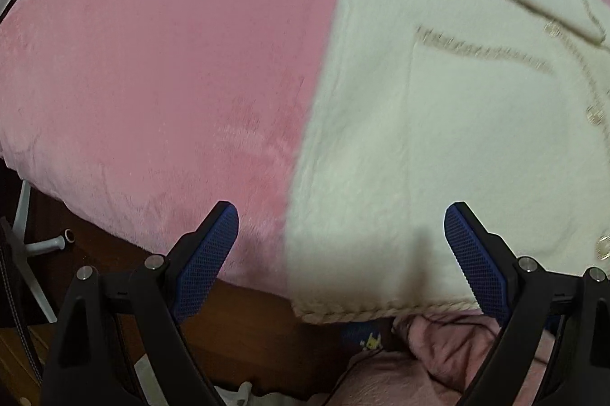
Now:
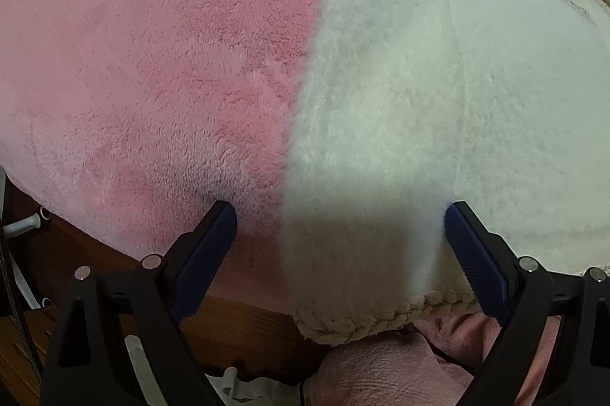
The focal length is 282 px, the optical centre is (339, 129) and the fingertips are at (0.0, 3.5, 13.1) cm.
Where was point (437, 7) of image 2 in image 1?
[398, 90]
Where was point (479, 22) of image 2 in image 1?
[433, 100]
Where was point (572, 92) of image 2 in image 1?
[518, 144]
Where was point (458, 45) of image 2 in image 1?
[409, 120]
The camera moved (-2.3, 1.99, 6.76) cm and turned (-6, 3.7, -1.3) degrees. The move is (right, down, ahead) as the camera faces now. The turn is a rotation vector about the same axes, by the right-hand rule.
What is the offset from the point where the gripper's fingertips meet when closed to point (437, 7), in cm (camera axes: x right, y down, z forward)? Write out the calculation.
Same point in image 1: (398, 90)
Lens distortion: too large to triangulate
Depth by eye ≈ 13.8 cm
Right of the camera ≈ 5.4 cm
Down from the camera ≈ -6.7 cm
Offset = (right, down, depth) - fingertips = (5.4, -6.7, 13.8) - (0.0, 3.5, 13.1) = (5.4, -10.2, 0.7) cm
If I closed now, would that point be between the fingertips? no
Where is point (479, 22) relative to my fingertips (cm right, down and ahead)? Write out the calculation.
Same point in image 1: (433, 100)
Lens distortion: too large to triangulate
Depth by eye ≈ 14.3 cm
Right of the camera ≈ 8.3 cm
Down from the camera ≈ -6.4 cm
Offset = (right, down, depth) - fingertips = (8.3, -6.4, 14.3) - (0.0, 3.5, 13.1) = (8.3, -9.9, 1.2) cm
If I closed now, would that point be between the fingertips? no
